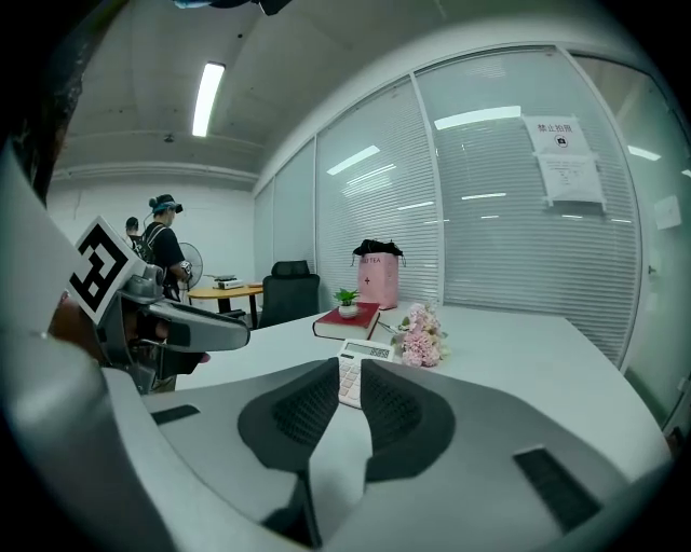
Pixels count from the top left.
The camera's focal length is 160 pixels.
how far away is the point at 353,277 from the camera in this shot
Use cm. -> 122.7cm
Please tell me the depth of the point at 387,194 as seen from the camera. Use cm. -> 97.8cm
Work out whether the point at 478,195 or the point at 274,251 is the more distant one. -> the point at 274,251
